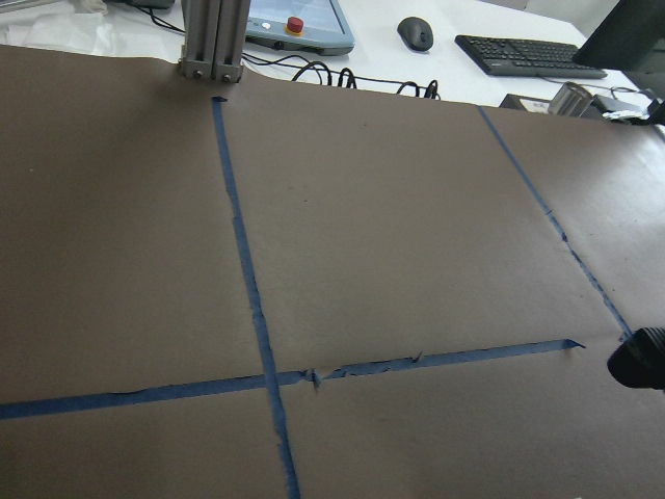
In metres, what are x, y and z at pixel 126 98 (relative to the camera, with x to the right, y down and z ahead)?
(-0.218, -0.162, 0.508)

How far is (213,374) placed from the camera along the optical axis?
0.353 meters

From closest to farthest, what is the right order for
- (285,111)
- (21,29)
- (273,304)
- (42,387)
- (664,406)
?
(42,387) < (273,304) < (664,406) < (285,111) < (21,29)

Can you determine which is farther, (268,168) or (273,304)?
(268,168)

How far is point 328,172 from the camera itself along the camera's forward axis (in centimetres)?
53.3

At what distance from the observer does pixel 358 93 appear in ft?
2.147

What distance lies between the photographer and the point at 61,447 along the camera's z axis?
0.970ft

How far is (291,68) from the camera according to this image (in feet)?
2.718

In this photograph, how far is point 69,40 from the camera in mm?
685

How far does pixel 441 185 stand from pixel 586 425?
295 mm

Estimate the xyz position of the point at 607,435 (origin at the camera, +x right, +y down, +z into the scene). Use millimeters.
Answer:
(242, 162, 426)

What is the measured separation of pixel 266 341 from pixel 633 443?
338 millimetres

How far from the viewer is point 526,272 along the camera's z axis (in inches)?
20.80

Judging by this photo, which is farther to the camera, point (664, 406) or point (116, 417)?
point (664, 406)

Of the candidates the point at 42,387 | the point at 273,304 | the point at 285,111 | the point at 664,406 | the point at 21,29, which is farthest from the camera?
the point at 21,29

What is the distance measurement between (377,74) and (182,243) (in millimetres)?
633

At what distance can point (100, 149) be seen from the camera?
454 millimetres

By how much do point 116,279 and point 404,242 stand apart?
0.274 m

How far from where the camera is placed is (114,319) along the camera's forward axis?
35.6 cm

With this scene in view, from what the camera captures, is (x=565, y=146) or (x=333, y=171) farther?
(x=565, y=146)

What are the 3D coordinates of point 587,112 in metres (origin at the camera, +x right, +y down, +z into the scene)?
(0.492, -0.270, 0.933)

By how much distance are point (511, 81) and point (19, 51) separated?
3.094 ft

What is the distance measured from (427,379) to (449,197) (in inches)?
9.71
